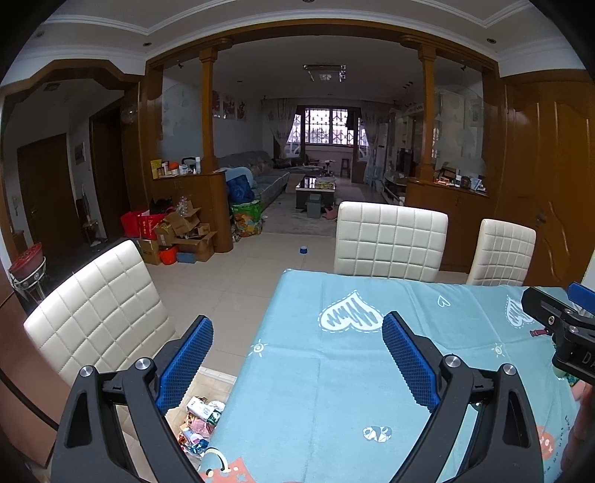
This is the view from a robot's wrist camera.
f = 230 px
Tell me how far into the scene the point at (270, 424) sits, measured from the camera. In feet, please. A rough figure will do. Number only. 1
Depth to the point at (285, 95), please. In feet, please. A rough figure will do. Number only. 16
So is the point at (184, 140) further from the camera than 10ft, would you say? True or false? false
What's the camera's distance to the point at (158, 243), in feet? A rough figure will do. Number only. 7
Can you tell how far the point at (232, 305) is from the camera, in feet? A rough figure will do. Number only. 5
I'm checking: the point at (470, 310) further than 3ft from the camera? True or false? false
